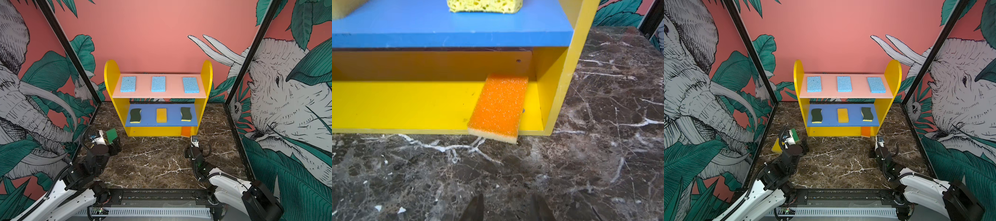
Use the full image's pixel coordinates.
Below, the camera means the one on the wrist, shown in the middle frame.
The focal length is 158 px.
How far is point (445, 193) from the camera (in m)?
0.191
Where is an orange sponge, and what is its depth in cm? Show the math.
Location: (500, 106)
Endpoints: (477, 101), (522, 111)
Size in the image = sqrt((522 - 477)^2 + (111 - 101)^2) = 46 px
True size: about 6.9 cm
Distance = focal length * true size / size in the image = 158 * 6.9 / 46 = 23.7 cm
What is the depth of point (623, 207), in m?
0.179
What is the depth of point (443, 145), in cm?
23.2
